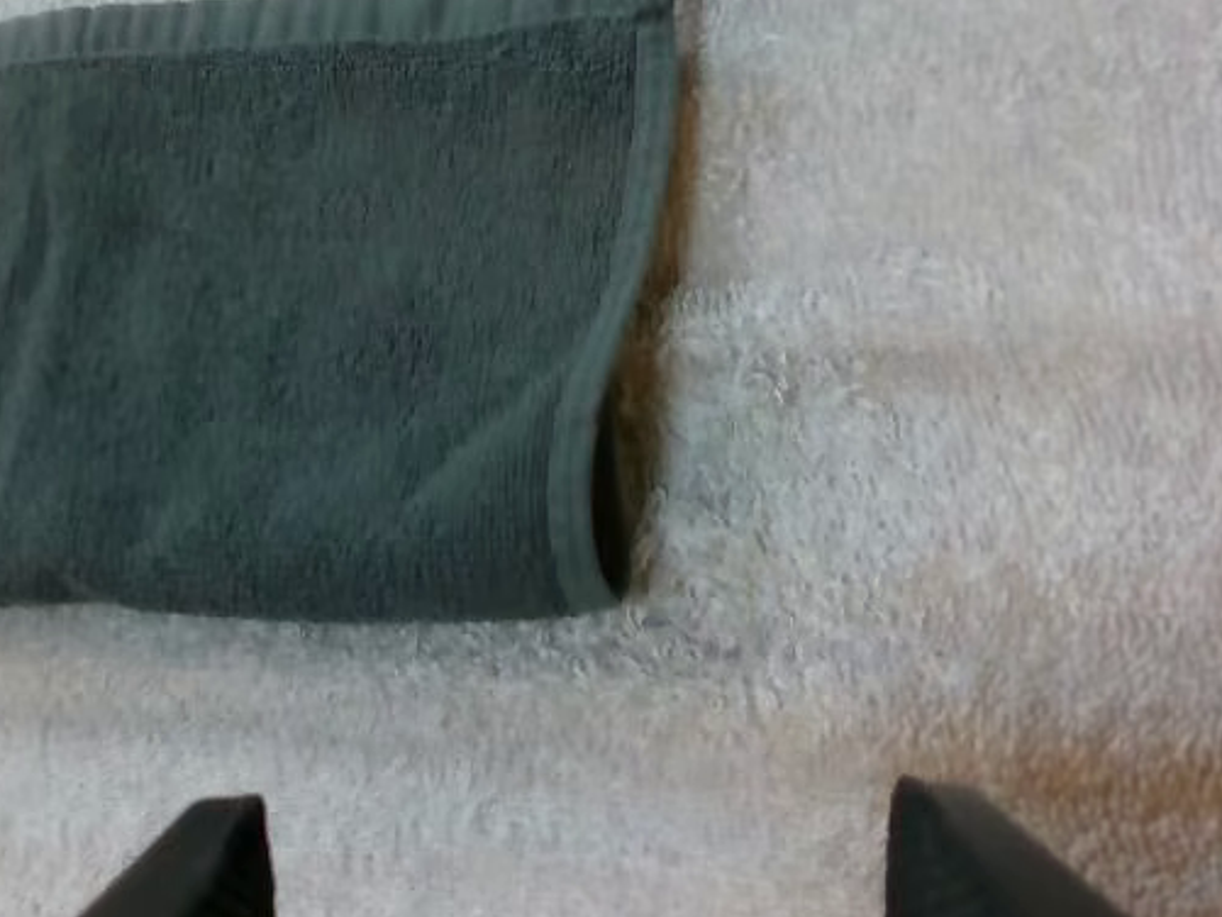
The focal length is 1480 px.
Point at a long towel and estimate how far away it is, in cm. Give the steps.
Location: (181, 303)
Opposite edges: (186, 3), (186, 610)
Apparent size = 610 - 3 = 607 px
Physical size ~ 13.9 cm
Distance from the camera = focal length * physical size / apparent size = 1480 * 13.9 / 607 = 33.9 cm
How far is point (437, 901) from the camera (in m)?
0.305
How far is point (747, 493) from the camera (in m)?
0.287
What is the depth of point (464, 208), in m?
0.299
